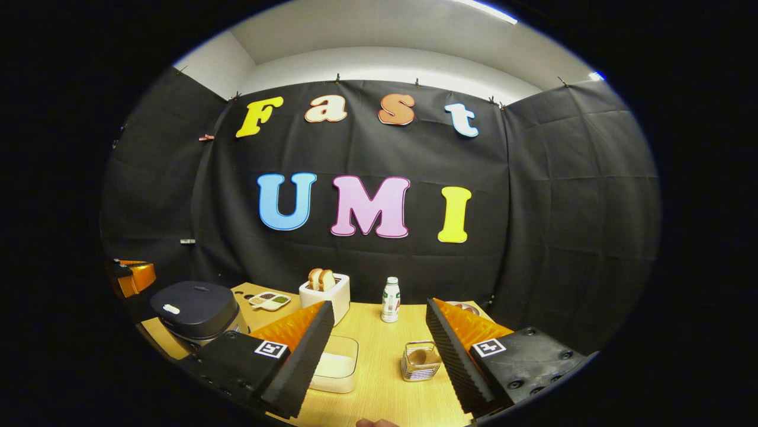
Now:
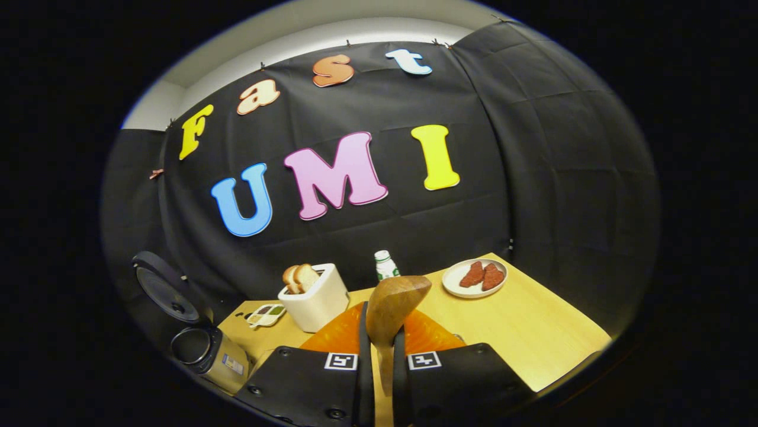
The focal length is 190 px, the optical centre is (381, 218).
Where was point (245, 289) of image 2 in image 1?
[252, 273]
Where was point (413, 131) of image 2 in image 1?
[443, 190]
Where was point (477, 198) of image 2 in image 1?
[475, 256]
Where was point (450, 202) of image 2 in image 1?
[453, 255]
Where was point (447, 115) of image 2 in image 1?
[475, 181]
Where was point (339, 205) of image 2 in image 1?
[366, 232]
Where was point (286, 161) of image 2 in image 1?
[335, 181]
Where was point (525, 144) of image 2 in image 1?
[531, 219]
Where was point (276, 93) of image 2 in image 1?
[343, 114]
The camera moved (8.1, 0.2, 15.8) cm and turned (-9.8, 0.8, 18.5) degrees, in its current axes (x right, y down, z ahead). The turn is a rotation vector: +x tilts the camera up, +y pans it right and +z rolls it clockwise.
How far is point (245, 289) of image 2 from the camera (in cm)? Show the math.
In image 1: (252, 273)
Lens distortion: too large to triangulate
Depth ≈ 67.6 cm
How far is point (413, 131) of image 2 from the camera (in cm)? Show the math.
In image 1: (443, 190)
Lens distortion: too large to triangulate
Depth ≈ 71.8 cm
